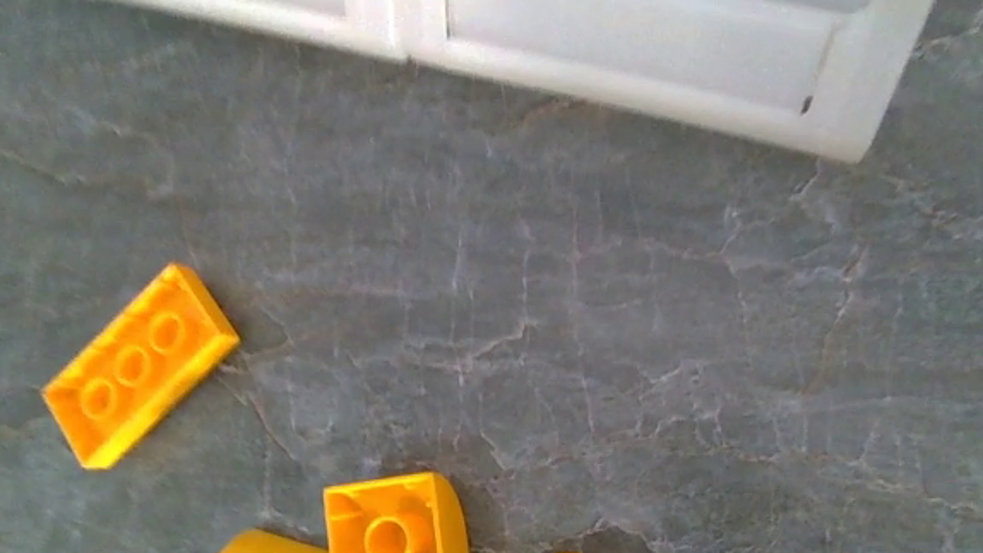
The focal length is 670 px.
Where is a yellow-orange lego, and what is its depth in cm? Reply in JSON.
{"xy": [172, 334], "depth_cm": 21.0}
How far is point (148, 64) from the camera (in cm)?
24.2
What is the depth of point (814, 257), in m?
0.174
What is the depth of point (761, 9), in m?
0.140
